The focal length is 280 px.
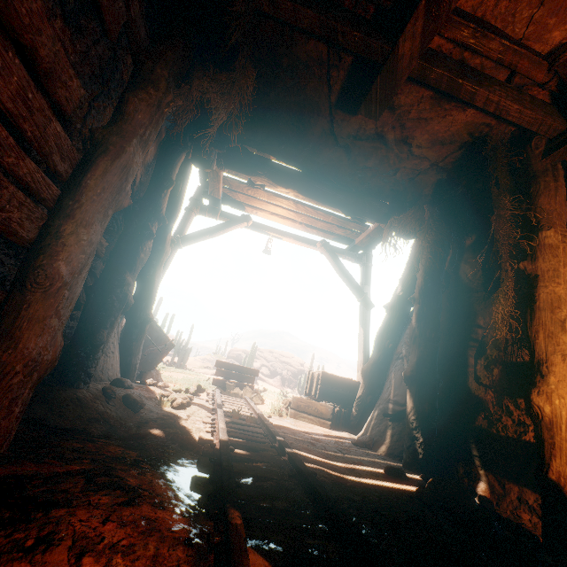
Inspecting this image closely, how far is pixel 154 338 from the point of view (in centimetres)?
662

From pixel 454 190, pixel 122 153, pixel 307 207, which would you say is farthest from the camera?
pixel 307 207

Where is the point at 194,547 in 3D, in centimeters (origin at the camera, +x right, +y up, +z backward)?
(-40, -118, -126)

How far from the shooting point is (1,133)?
1394mm

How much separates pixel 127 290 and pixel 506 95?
4895mm

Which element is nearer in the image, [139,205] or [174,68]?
[174,68]

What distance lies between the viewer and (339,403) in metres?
6.29

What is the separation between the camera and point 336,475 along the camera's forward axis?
2947mm

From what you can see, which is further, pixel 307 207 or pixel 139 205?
pixel 307 207

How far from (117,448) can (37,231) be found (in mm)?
1696

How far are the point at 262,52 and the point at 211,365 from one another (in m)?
35.4

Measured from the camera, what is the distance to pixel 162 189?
4.11 meters

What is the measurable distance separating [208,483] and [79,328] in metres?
2.56

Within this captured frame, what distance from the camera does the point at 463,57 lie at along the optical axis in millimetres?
2965

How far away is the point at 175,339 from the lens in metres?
23.7

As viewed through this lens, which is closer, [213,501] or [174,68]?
[213,501]

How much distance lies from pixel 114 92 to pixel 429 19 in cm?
291

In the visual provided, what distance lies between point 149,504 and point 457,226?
5070mm

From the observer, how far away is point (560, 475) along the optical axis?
2.25 m

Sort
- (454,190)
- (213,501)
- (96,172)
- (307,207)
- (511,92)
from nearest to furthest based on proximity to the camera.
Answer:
(213,501)
(96,172)
(511,92)
(454,190)
(307,207)

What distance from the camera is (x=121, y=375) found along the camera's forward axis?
5.13 meters

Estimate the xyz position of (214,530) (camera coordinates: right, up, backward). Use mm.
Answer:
(-350, -1259, -1446)

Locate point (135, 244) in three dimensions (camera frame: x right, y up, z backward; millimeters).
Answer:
(-1971, 515, -3789)
